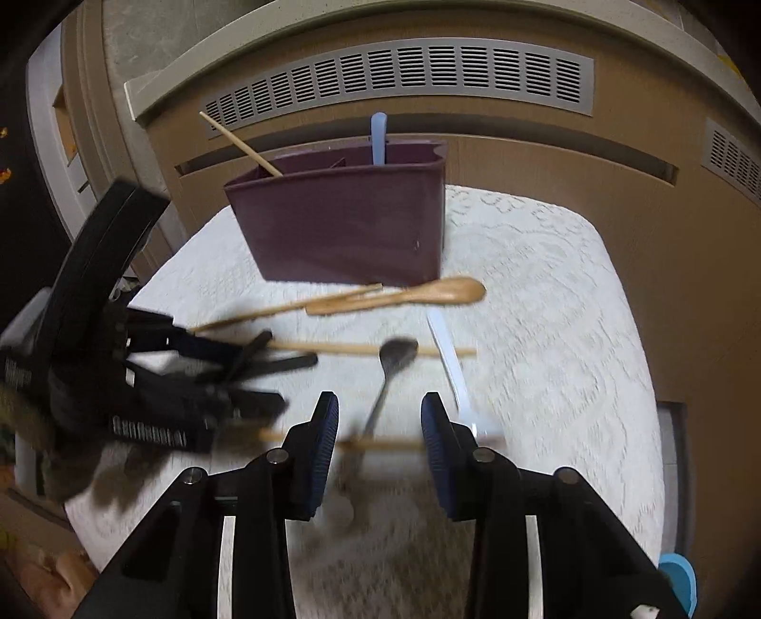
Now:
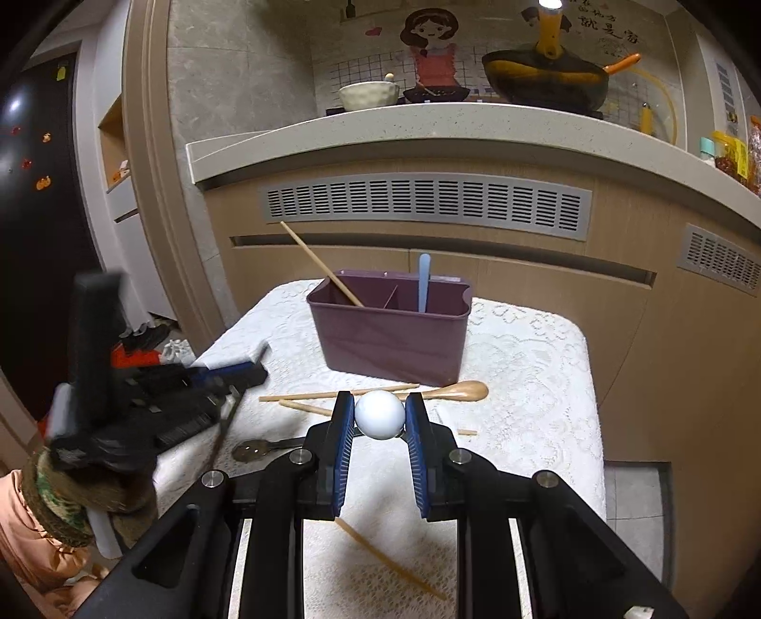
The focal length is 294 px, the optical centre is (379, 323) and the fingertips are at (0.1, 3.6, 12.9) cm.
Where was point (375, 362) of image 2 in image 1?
[323, 263]
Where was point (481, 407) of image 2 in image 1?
[476, 312]
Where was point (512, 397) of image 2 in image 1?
[521, 298]
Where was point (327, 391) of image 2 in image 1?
[262, 306]
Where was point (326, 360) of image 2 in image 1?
[260, 270]
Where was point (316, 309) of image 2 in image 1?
[234, 196]
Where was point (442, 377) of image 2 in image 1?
[416, 275]
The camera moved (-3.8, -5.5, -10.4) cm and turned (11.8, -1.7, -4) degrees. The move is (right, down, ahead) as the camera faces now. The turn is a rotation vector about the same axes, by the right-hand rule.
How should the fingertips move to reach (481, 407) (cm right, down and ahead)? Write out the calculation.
Same point in image 1: (476, 312)
Lens distortion: too large to triangulate
Estimated depth ≈ 31.2 cm
Right of the camera ≈ 11.7 cm
Down from the camera ≈ 9.6 cm
Offset = (right, down, depth) − fingertips = (11.7, 9.6, 31.2) − (0.1, 3.6, 12.9) = (11.6, 6.0, 18.3) cm
Between the fingers? no
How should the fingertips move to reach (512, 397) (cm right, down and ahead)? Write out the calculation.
Same point in image 1: (521, 298)
Lens distortion: too large to triangulate
Estimated depth ≈ 31.7 cm
Right of the camera ≈ 15.9 cm
Down from the camera ≈ 8.8 cm
Offset = (right, down, depth) − fingertips = (15.9, 8.8, 31.7) − (0.1, 3.6, 12.9) = (15.8, 5.2, 18.8) cm
Between the fingers? no
